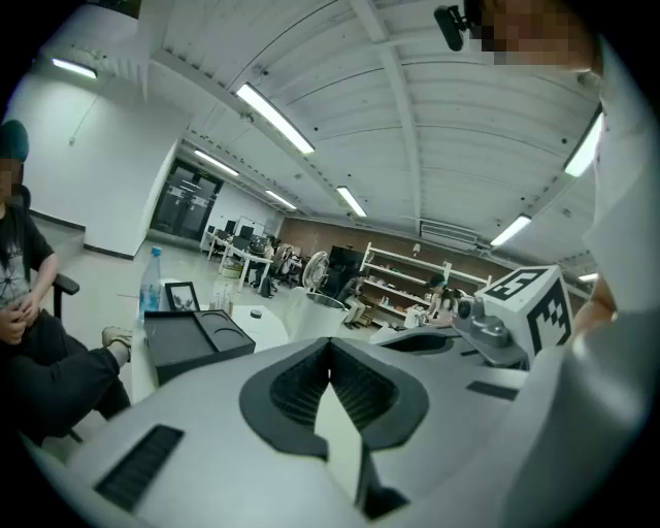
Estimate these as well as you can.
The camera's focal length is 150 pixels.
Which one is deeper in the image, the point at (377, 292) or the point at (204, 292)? the point at (377, 292)
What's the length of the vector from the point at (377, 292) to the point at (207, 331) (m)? approximately 4.02 m
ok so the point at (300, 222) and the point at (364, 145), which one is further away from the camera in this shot the point at (300, 222)
